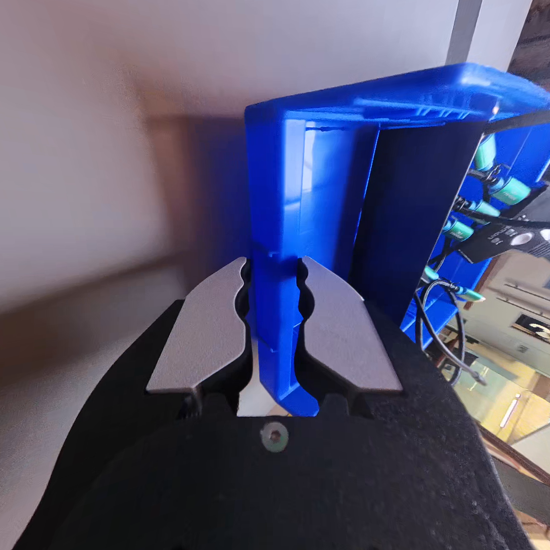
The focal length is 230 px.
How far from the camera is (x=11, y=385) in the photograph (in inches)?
4.54

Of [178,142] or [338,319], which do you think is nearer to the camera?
[338,319]

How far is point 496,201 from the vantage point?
26.0 centimetres

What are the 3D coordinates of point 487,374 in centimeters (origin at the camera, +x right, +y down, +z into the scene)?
(432.2, 202.9, 468.9)

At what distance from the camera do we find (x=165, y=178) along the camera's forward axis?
0.387 feet

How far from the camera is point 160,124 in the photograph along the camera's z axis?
0.107m

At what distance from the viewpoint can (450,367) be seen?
15.209ft

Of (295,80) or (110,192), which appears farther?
(295,80)

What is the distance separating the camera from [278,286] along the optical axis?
0.131 meters

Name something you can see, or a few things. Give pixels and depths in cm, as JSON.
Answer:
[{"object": "blue bin", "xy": [312, 184], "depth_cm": 17.6}]

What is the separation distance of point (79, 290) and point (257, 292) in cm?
9.3

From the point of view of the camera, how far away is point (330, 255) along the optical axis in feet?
0.752

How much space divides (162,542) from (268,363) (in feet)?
0.447

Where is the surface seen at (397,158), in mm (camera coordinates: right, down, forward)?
(101, -97, 191)

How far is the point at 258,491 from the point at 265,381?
5.97 inches

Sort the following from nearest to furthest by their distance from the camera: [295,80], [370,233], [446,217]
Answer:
[295,80], [446,217], [370,233]

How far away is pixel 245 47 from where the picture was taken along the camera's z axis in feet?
0.377

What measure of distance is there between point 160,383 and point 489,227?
323 millimetres
